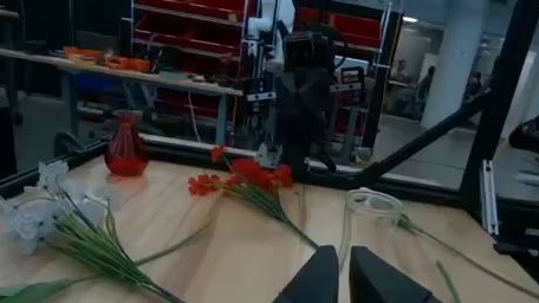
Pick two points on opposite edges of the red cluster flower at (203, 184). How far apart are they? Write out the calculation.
Physical size ≈ 4.9 cm
Endpoints: (189, 184), (219, 184)
Size in pixels = 219 - 189 = 30 px
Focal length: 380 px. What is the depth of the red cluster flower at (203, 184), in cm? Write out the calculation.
Depth = focal length * physical size / size in pixels = 380 * 4.9 / 30 = 62.1 cm
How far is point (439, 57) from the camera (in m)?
5.027
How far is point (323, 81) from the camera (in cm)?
55.5
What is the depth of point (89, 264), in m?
0.391
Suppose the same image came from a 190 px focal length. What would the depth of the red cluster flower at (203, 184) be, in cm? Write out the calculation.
Depth = focal length * physical size / size in pixels = 190 * 4.9 / 30 = 31.0 cm
